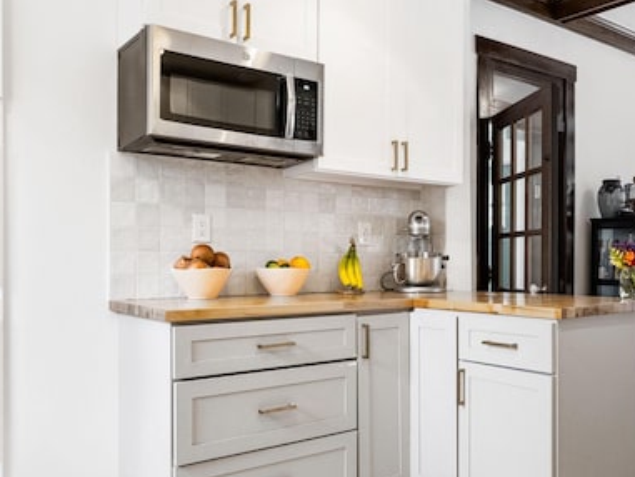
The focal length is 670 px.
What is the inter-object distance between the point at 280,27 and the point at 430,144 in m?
0.88

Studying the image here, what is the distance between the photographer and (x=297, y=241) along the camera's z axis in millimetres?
3027

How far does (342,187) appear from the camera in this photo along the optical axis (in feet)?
10.5

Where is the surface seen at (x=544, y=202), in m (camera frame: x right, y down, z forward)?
(1.30, -0.21, 3.73)

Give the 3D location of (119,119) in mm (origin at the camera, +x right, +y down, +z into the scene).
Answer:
(-736, -443, 2599)

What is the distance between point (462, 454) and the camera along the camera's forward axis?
2.38m

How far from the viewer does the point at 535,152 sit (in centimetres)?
369

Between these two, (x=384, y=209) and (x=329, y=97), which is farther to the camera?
(x=384, y=209)

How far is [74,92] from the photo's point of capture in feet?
8.33

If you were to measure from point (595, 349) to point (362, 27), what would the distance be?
5.42ft

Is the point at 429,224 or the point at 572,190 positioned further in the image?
the point at 572,190

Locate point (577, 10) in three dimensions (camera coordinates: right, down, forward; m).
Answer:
(1.57, -1.37, 3.96)

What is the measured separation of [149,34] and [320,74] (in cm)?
69

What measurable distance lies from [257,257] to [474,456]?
1.22 metres

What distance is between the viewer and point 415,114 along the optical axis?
9.99 feet

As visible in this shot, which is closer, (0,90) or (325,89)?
(0,90)

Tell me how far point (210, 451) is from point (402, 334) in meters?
0.88

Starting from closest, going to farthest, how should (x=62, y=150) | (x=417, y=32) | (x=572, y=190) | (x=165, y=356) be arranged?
(x=165, y=356)
(x=62, y=150)
(x=417, y=32)
(x=572, y=190)

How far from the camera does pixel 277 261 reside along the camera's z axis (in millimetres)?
2904

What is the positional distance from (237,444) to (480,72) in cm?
250

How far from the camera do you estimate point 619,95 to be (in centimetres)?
457

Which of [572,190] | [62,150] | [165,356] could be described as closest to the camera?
[165,356]

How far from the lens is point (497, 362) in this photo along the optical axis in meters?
2.26
